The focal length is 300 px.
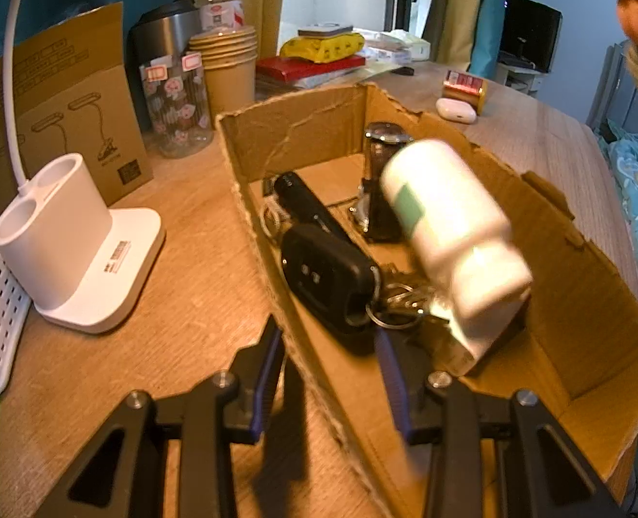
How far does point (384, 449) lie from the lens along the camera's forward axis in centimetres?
10.5

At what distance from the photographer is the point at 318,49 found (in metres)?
0.368

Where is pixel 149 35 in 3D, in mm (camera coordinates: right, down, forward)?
(-192, -246, 217)

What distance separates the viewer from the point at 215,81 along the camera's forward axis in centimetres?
25.8

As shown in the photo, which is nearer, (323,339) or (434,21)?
(323,339)

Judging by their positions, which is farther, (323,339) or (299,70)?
(299,70)

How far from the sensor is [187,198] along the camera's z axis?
0.740 feet

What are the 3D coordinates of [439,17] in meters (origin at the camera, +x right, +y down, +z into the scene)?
(0.468, -0.947, 0.803)

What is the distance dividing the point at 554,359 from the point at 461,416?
109 mm

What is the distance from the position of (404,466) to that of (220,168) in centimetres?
26.4

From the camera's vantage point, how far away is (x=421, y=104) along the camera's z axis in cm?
36.1

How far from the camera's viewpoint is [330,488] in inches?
3.86

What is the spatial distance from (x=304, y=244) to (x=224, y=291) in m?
0.062

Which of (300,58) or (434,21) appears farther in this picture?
(434,21)

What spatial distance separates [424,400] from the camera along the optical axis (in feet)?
0.239

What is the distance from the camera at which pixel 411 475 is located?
0.313ft

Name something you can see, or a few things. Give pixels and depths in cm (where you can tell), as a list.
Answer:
- flashlight [308, 202]: 17.4 cm
- cardboard box [586, 324]

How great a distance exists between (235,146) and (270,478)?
0.683 ft
